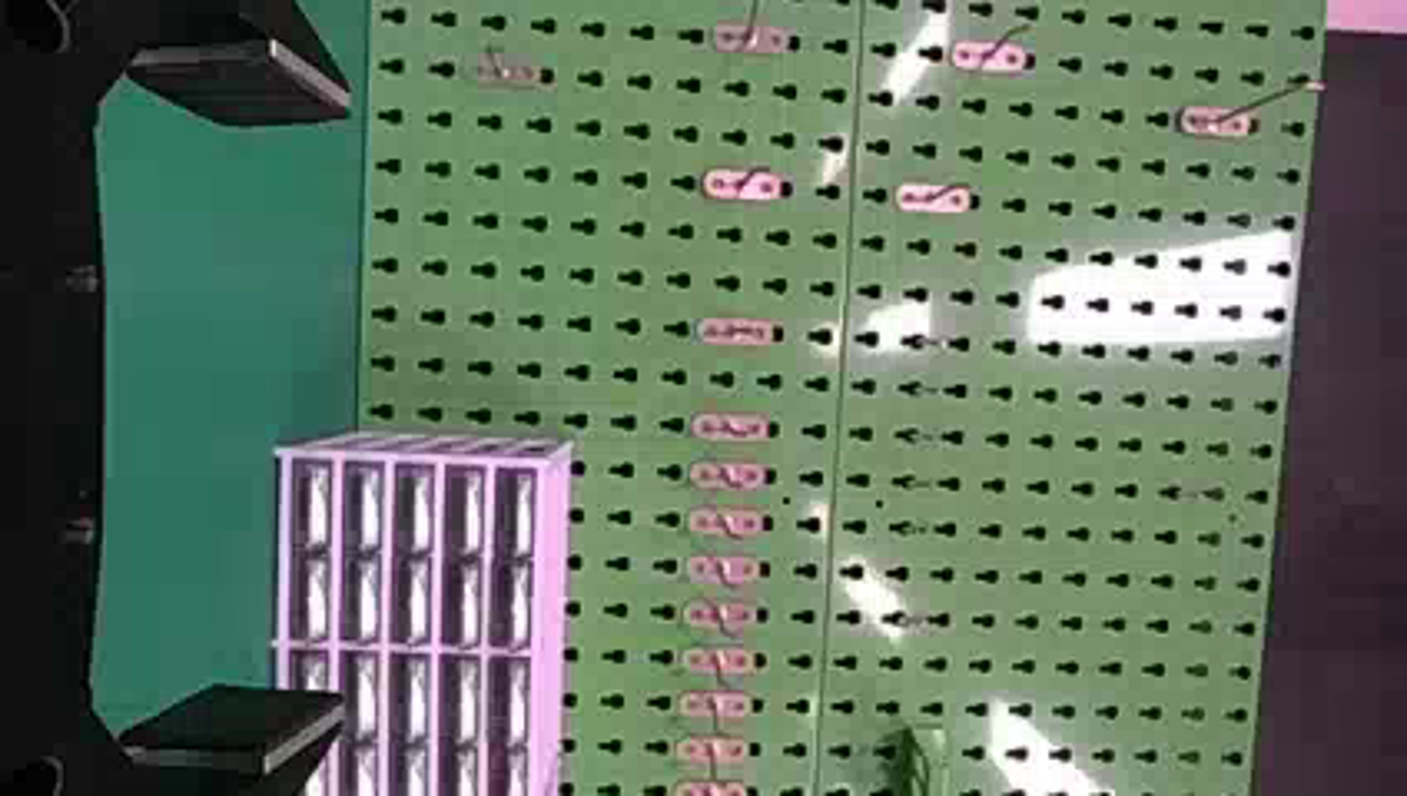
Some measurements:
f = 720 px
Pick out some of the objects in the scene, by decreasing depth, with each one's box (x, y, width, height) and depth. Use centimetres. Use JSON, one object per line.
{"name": "pink pegboard hook", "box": [677, 736, 73, 43], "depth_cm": 76.8}
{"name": "pink pegboard hook", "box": [680, 690, 70, 30], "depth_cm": 76.6}
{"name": "pink pegboard hook", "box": [684, 647, 73, 40], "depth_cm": 76.3}
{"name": "pink pegboard hook", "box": [684, 597, 76, 43], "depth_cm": 75.9}
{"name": "pink pegboard hook", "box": [687, 554, 76, 33], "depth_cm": 75.7}
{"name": "pink pegboard hook", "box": [690, 504, 77, 37], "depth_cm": 75.4}
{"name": "green pegboard", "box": [362, 0, 962, 796], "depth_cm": 75.3}
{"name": "pink pegboard hook", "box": [690, 461, 80, 30], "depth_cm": 75.1}
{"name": "pink pegboard hook", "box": [694, 415, 76, 26], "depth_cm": 74.7}
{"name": "pink pegboard hook", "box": [896, 182, 80, 34], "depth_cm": 74.2}
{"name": "pink pegboard hook", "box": [952, 23, 80, 53], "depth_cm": 74.0}
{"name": "pink pegboard hook", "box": [704, 166, 86, 36], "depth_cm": 73.3}
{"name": "purple drawer organizer", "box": [272, 431, 299, 365], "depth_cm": 59.1}

